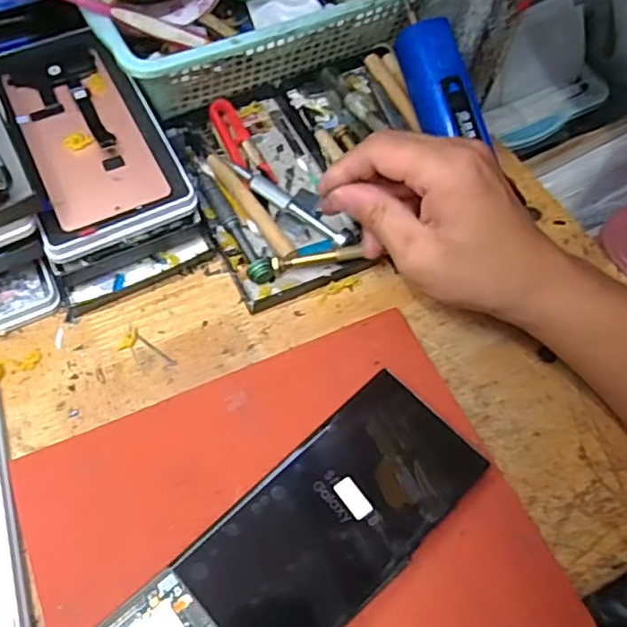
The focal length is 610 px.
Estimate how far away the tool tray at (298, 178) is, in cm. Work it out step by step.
Edge pixels: (183, 128), (396, 62)
Actual size: about 15.9 cm
Size in the image = sqrt((396 - 183)^2 + (128 - 62)^2) = 223 px
Distance from the camera = focal length * actual size / size in the image = 610 * 15.9 / 223 = 43.5 cm
